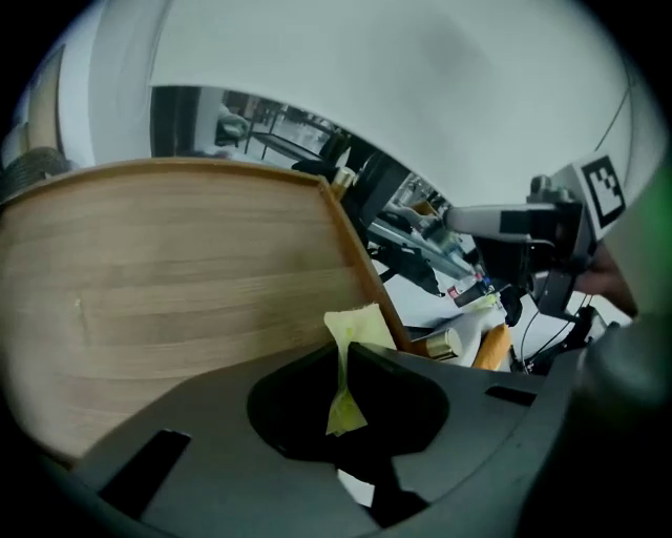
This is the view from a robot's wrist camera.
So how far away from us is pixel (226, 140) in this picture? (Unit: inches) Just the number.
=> 32.7
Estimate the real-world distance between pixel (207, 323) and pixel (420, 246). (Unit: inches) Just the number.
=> 41.4
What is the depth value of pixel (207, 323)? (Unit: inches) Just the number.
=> 3.2
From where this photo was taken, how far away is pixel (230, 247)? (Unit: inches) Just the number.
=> 4.6
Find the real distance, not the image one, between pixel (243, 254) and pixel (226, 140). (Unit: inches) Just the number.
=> 54.4
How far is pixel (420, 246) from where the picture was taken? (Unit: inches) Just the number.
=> 36.7
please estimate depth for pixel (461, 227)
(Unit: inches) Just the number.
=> 4.9
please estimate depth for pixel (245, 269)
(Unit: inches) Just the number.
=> 4.5
